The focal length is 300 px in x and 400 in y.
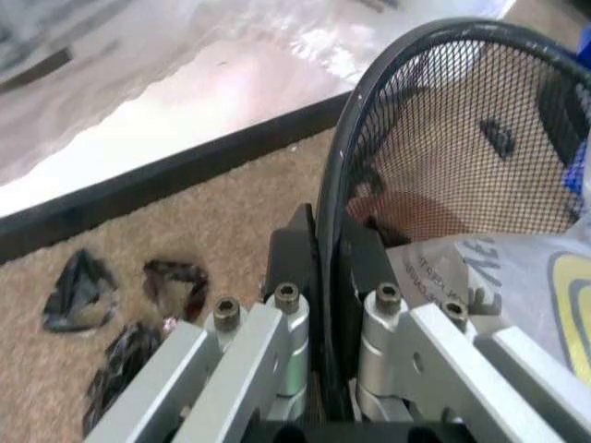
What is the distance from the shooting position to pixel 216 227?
1.124 feet

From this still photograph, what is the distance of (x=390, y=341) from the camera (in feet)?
0.276

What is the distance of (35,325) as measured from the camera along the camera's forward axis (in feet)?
0.898

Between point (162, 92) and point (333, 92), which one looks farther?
point (333, 92)

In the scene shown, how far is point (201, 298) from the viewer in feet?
1.039

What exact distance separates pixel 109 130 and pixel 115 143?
14mm

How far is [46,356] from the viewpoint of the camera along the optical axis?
269 mm

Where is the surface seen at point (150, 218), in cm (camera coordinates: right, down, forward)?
(-15.6, -0.3, 32.4)

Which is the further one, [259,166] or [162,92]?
[259,166]

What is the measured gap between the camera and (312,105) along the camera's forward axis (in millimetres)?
362

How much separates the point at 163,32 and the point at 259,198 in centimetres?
23.7

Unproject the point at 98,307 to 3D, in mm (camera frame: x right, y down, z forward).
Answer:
(-190, 63, 289)

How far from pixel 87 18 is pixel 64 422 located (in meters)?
0.275

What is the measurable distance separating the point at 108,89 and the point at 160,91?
10.6 cm

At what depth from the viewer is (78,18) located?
10.0cm

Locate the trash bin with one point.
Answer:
(443, 129)

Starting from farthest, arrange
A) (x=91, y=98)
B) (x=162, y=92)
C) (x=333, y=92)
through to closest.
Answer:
(x=333, y=92) > (x=162, y=92) > (x=91, y=98)

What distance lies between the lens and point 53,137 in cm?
11.6
